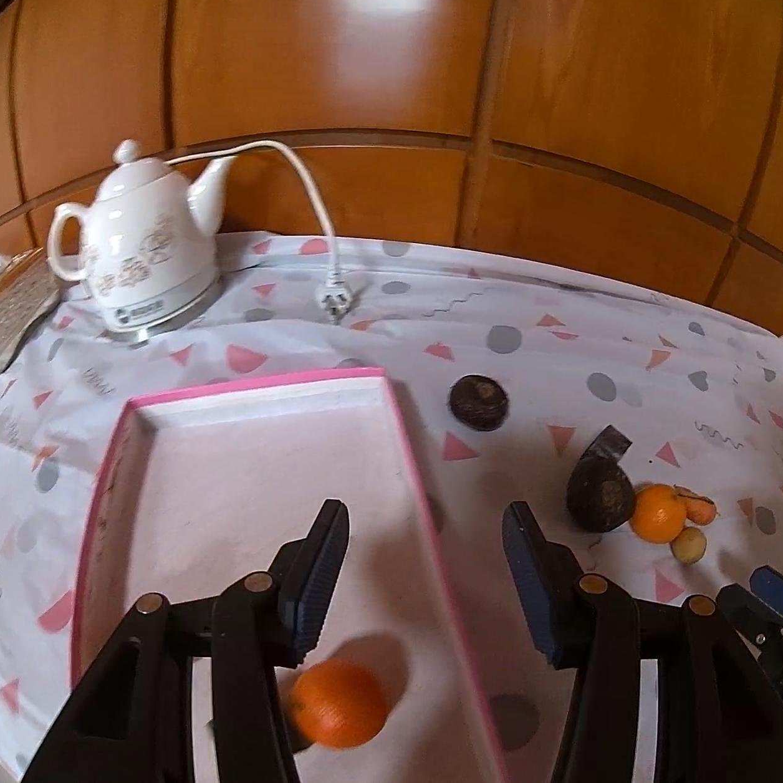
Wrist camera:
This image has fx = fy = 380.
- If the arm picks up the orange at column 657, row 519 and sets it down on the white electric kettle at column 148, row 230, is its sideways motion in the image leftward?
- Yes
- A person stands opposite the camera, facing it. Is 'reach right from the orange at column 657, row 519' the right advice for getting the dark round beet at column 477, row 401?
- Yes
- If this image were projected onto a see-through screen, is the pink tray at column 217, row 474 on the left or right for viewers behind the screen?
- Right
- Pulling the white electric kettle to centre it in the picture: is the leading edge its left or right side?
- Right
